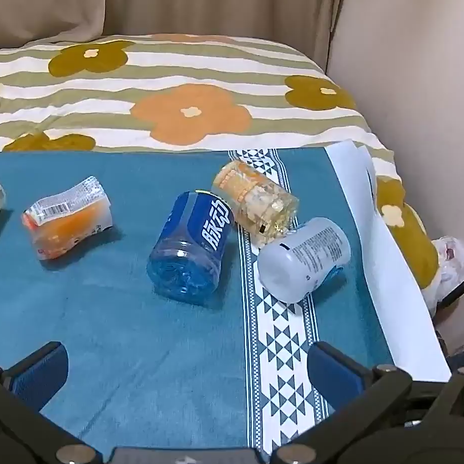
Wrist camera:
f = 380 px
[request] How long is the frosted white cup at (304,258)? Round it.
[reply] close to 9 centimetres
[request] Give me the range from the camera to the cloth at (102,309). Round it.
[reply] Roughly 35 centimetres.
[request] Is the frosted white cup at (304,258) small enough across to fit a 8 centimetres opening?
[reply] yes
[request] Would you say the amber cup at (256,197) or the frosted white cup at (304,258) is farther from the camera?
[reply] The amber cup, by depth.
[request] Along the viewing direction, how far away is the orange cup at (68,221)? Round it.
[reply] I'd say 35 centimetres.
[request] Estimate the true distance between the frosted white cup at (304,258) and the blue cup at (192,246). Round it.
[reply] The distance is about 10 centimetres.
